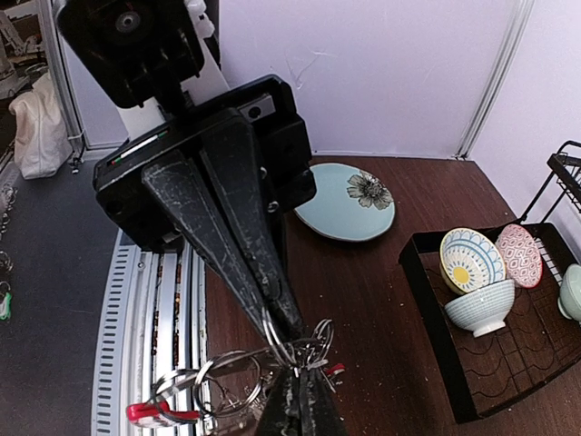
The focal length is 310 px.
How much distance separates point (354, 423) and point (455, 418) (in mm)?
137

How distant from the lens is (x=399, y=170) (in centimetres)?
66.8

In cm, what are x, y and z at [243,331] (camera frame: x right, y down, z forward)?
(-6.7, 15.4, 38.3)

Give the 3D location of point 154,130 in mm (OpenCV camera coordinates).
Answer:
(-63, -38, 125)

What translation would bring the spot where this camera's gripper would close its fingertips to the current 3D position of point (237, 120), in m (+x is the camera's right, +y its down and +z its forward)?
(-0.023, -0.091, 0.020)

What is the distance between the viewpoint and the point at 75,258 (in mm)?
412

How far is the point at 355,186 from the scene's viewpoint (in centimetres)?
59.3

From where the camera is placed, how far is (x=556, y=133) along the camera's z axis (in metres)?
0.49

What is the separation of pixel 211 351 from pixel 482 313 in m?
0.35

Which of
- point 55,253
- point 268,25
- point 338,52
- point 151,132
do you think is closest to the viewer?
point 151,132

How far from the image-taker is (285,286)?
9.2 cm

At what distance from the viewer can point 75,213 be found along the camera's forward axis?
0.47 m

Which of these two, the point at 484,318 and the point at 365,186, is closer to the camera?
the point at 484,318

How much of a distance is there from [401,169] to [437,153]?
0.23 m

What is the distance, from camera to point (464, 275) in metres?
0.44

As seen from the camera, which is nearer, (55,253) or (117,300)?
(117,300)

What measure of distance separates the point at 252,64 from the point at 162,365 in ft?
1.81

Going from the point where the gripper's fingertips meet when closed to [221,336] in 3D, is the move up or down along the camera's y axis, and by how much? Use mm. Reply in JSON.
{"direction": "down", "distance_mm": 104}

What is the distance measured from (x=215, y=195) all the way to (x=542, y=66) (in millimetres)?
786

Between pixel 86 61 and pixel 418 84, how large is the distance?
0.73 meters

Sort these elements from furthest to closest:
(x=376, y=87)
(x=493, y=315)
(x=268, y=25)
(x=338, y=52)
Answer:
(x=376, y=87) > (x=338, y=52) > (x=268, y=25) > (x=493, y=315)

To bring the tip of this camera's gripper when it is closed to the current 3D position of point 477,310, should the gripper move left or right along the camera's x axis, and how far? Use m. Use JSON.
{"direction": "right", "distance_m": 0.235}

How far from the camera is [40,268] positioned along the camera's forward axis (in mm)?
384

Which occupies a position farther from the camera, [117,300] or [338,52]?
[338,52]

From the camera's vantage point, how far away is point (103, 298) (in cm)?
37.7

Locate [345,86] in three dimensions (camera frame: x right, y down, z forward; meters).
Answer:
(0.112, -0.282, 0.632)

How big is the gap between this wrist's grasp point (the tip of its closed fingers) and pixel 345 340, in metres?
0.33
